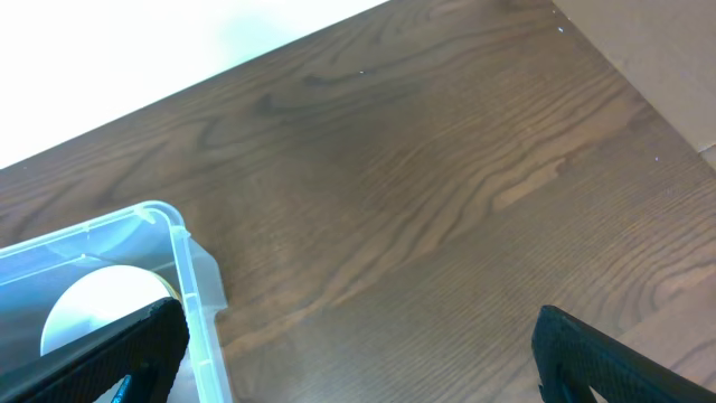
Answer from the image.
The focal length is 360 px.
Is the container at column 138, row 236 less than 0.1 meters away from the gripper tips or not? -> nope
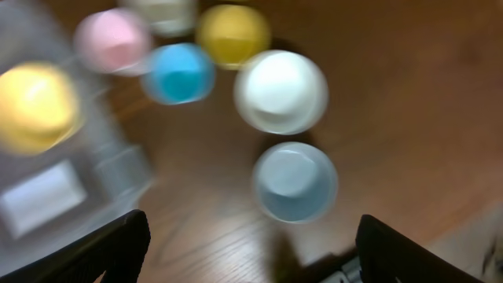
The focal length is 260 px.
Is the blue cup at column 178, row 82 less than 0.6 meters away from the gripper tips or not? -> yep
